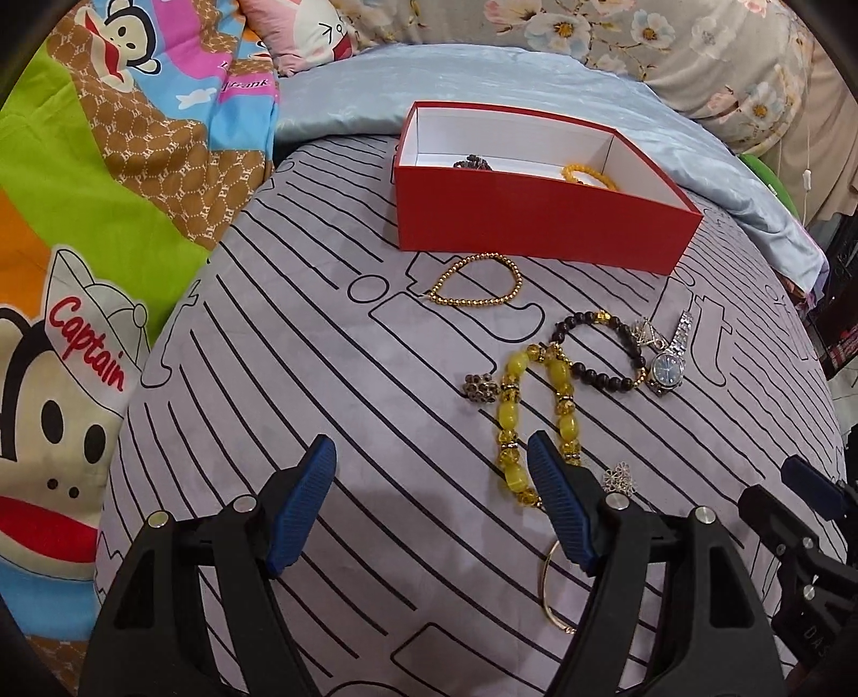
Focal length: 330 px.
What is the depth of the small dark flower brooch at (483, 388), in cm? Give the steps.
Physical span ≈ 1.8 cm
Endpoints: (461, 388), (498, 388)
Apparent span = 498 − 461 = 37 px
Distance = focal length × physical span ÷ apparent span = 330 × 1.8 ÷ 37 = 16.1 cm
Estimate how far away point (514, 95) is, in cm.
40.2
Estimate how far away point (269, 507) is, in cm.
7.1
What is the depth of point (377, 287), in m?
0.20
